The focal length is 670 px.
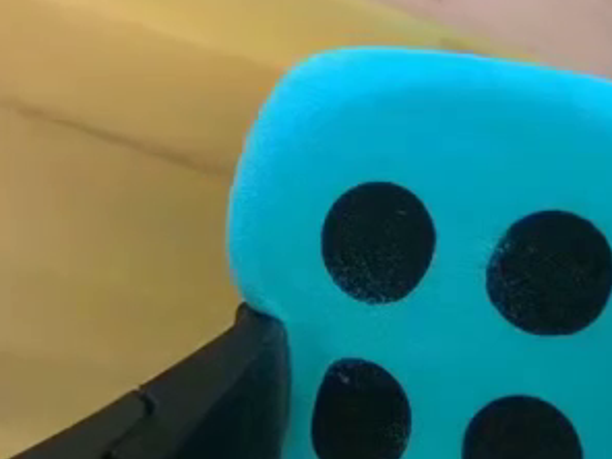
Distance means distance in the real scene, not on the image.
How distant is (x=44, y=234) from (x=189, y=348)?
49 mm

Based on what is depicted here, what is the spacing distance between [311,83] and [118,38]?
111 millimetres

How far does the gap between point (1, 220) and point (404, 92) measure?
14.0 cm

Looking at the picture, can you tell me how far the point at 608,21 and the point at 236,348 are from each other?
16.3 cm

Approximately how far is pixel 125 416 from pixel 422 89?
0.05 metres

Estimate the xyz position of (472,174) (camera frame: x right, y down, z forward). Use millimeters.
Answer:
(22, -7, 89)

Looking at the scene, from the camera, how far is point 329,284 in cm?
9.6

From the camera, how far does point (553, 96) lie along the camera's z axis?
8.5cm

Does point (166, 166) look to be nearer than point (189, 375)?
No

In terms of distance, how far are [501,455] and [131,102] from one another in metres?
0.14

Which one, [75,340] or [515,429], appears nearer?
[515,429]

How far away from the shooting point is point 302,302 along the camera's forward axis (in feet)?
0.32

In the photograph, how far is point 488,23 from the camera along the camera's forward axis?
0.19m

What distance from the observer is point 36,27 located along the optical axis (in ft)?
0.63

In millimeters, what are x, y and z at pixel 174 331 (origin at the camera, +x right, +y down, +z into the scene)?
(-35, 28, 198)

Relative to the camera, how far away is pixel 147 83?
0.629 ft

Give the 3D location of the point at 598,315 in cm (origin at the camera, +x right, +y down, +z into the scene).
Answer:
(3.9, 1.2, 8.5)

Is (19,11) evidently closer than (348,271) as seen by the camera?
No

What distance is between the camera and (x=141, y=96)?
192mm

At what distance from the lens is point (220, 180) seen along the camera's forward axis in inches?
7.64

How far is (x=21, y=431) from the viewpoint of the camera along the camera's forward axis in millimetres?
202
